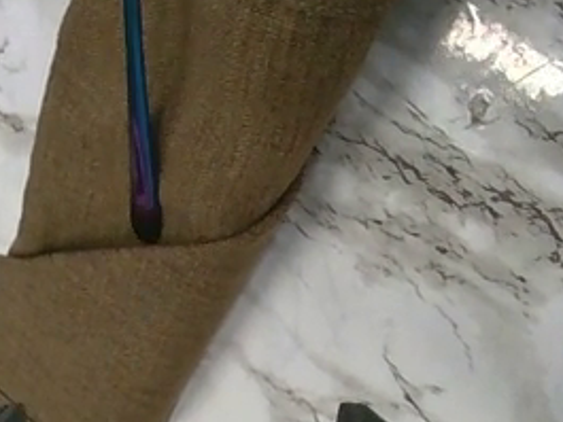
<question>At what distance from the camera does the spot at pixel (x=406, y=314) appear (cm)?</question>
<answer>Estimated at 23.5 cm.</answer>
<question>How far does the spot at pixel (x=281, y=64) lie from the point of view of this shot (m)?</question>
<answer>Maybe 0.192 m.</answer>
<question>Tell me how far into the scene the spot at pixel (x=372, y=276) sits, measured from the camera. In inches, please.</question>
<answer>Estimated at 9.4 in.</answer>
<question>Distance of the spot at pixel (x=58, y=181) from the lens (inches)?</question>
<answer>The depth is 10.7 in.</answer>
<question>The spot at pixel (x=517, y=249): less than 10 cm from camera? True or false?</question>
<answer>False.</answer>
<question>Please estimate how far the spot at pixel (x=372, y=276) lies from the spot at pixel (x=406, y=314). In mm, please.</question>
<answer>Roughly 14 mm in a straight line.</answer>
